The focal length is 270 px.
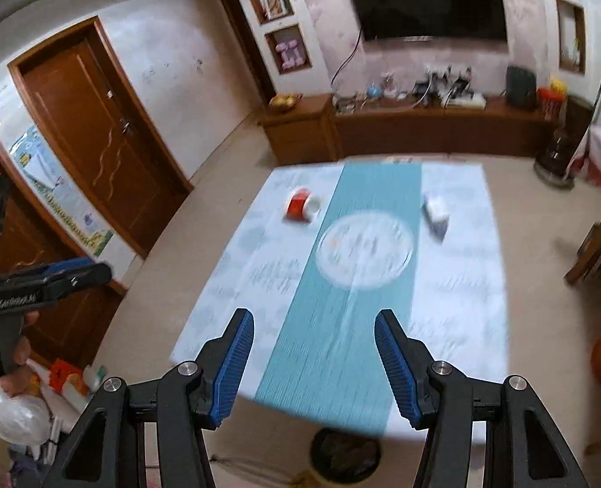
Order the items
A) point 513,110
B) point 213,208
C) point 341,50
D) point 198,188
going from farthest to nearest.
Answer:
point 198,188, point 213,208, point 341,50, point 513,110

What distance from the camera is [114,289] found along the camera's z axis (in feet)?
5.819

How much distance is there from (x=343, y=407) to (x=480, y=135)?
1889 mm

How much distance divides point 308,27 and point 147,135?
5.207 feet

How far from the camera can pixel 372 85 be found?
1.802 m

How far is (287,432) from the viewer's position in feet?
2.965

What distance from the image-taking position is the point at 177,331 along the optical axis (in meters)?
1.444

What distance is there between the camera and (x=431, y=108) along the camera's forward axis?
1496 millimetres

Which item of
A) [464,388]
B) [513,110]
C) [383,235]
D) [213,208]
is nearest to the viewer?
[464,388]

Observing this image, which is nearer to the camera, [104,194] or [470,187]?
[470,187]

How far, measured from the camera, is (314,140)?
1.831 meters

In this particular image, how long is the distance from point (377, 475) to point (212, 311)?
82.4 centimetres

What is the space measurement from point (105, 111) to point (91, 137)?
25.3 cm

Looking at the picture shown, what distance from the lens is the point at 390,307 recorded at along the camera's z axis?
0.466 metres

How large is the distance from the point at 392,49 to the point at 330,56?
0.482m

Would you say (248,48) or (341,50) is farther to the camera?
(248,48)

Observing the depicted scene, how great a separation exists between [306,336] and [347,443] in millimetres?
568

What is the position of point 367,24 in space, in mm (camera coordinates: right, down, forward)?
(445, -1545, 1403)

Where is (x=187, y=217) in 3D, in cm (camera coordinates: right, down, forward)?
(-97.5, -22.6, 219.9)

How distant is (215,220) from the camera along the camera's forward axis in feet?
6.622

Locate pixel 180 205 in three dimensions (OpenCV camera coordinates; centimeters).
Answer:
(-119.4, -38.3, 250.2)

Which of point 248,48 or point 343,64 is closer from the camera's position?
point 343,64

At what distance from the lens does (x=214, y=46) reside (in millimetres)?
2407
